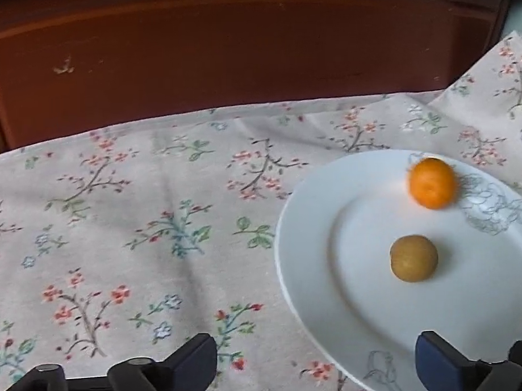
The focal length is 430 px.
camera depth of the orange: 276 mm
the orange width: 35 mm
